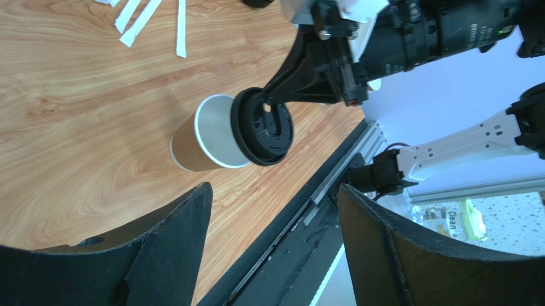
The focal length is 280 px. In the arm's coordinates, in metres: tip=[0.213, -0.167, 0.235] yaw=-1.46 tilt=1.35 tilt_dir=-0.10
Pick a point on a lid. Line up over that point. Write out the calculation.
Lid: at (262, 127)
Going straight down, the gripper lands at: (131, 228)
Error right in the image: about 0.065 m
Error up in the image: about 0.097 m
Image right, in the arm's axes = (cos(yaw), sin(yaw)) = (cos(-1.46), sin(-1.46)) = (0.111, -0.994)
Image up, in the arm's axes = (-sin(yaw), cos(yaw)) = (0.994, 0.111)
Move = error right * image right + error up * image up = 0.065 * (0.111, -0.994) + 0.097 * (0.994, 0.111) = (0.104, -0.054) m
Goal = tip + move = (0.213, -0.167) + (0.104, -0.054) = (0.317, -0.221) m
Distance to move = sqrt(0.104^2 + (-0.054)^2) = 0.117 m
Lined up already (within 0.02 m)? 0.117 >= 0.02, so no
